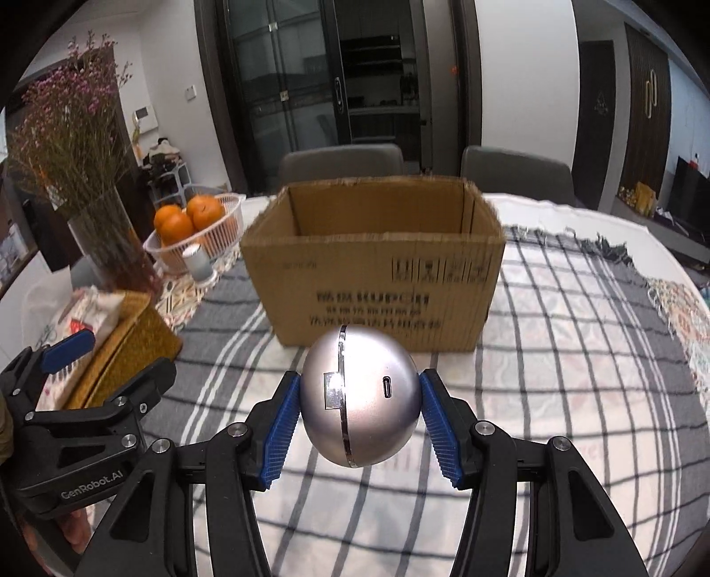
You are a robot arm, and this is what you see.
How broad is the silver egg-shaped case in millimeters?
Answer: 51mm.
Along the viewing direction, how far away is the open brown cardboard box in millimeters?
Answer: 233mm.
